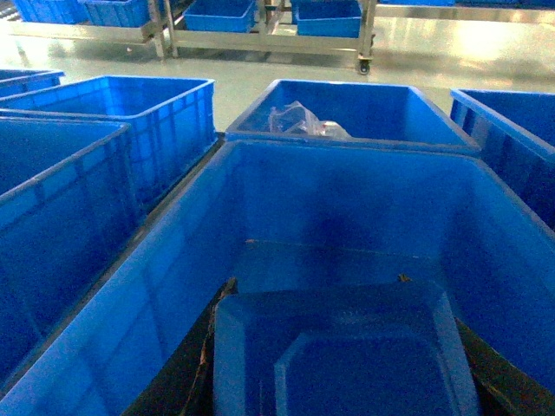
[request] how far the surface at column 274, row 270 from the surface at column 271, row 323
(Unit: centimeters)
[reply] ~42 cm
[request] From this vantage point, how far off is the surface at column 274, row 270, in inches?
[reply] ~19 in
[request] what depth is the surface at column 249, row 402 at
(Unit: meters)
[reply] ~0.06 m
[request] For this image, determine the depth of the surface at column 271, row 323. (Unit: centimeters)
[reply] ~6 cm
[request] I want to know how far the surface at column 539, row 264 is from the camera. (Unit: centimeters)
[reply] ~28 cm
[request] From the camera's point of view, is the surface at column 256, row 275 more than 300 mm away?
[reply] Yes
